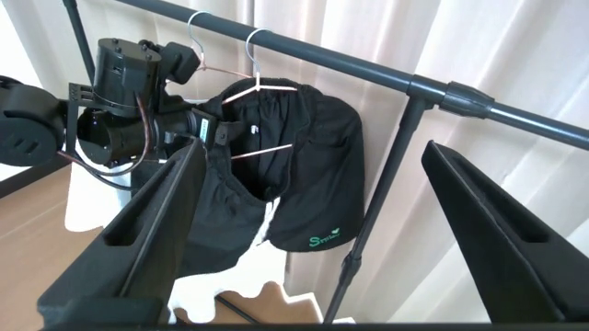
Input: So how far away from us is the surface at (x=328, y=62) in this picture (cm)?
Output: 39.1
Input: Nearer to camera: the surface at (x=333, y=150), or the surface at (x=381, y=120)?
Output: surface at (x=333, y=150)
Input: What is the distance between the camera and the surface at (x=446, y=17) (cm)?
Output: 50.8
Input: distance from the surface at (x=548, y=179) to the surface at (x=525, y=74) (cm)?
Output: 21.8
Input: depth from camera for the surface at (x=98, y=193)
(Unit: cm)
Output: 58.9
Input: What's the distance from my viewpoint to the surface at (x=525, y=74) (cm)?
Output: 50.5
